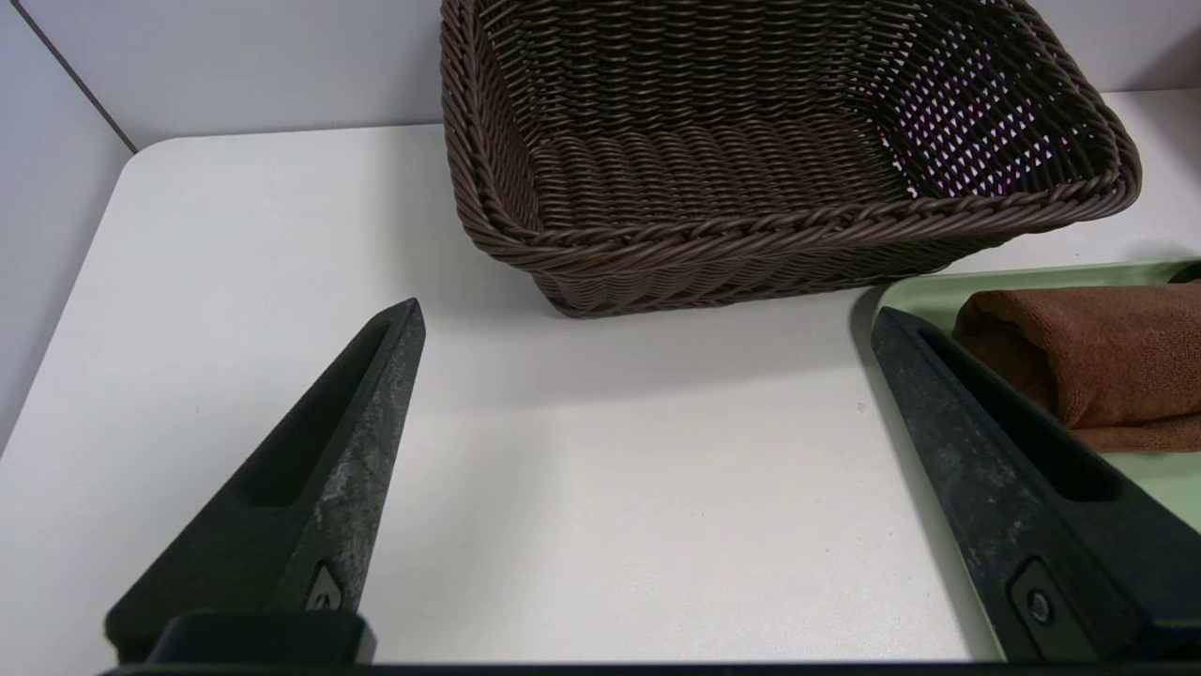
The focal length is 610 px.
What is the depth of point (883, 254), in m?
0.29
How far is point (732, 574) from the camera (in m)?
0.26
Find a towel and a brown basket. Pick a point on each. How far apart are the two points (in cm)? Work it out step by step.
Towel: at (1098, 366), depth ≈ 25.1 cm
Brown basket: at (751, 236), depth ≈ 22.9 cm
Gap in the image plane ≈ 16.0 cm
Depth gap = 25.1 − 22.9 = 2.2 cm
Straight-line distance = √(gap in the image plane² + depth gap²) = √(16.0² + 2.2²) = 16.2 cm
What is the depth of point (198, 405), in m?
0.29
